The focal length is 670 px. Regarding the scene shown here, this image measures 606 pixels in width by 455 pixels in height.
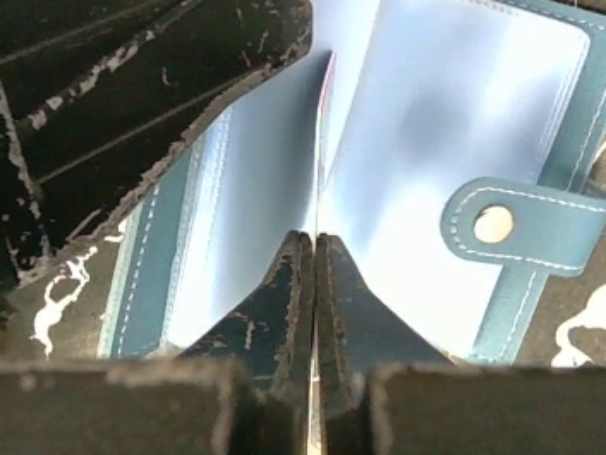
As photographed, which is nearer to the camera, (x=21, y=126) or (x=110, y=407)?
(x=110, y=407)

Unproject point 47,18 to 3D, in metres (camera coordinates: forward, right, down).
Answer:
(0.087, -0.034, -0.028)

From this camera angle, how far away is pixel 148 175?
4.35 inches

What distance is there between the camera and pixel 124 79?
0.335ft

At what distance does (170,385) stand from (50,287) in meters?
0.23

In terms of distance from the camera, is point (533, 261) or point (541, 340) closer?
point (533, 261)

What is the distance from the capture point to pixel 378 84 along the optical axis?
0.584ft

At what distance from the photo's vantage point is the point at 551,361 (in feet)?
0.68

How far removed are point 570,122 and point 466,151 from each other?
29mm

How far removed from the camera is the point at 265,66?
133 mm

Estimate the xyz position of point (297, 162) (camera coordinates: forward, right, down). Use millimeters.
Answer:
(179, -1, -18)

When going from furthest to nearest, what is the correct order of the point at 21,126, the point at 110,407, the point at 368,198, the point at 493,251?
the point at 368,198, the point at 493,251, the point at 21,126, the point at 110,407

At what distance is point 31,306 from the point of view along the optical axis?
25.7cm

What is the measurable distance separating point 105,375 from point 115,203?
0.237 feet

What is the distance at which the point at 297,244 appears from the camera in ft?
0.45

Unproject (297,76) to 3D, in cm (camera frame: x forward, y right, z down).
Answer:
(17.5, -0.1, -4.0)

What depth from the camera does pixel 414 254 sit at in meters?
0.19

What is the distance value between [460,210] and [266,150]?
5.4 cm

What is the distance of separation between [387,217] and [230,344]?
0.11m

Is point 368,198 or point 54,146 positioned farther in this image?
point 368,198

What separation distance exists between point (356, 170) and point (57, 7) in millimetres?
108

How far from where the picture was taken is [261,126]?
178mm

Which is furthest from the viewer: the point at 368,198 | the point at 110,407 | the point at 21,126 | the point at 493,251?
the point at 368,198
